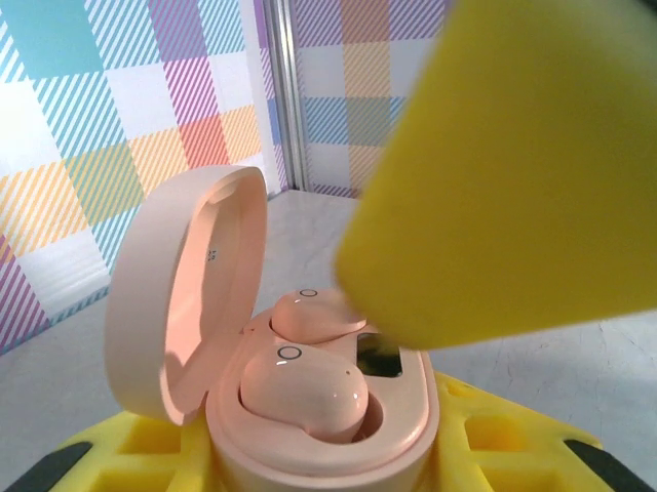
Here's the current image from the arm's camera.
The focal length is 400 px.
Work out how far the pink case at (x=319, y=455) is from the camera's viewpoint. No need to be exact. Roughly 54 mm.
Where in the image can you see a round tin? I can't tell, because I don't see any round tin.
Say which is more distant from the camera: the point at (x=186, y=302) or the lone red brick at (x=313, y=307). I'd need a view that shows the lone red brick, and this one doesn't.
